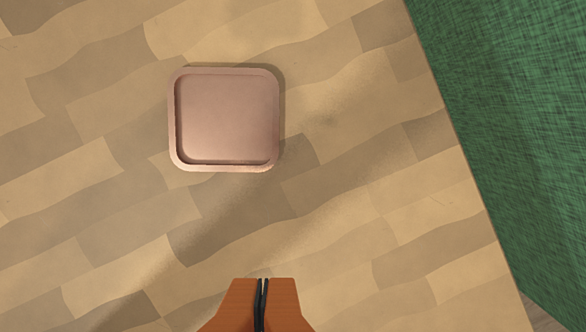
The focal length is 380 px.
How far do you reckon the point at (218, 220) is from the tray at (223, 119)?
Just about 10.3 cm.

How far does the camera sit from the tray at (223, 119)?
Its depth is about 36.7 cm.

The point at (373, 212) — depth?
Depth: 38.8 cm.

Need depth of the point at (307, 59) from the camera.
That's 36.2 cm.

Determine the additional camera distance of the point at (536, 248) over the point at (299, 237).
64.2 cm.

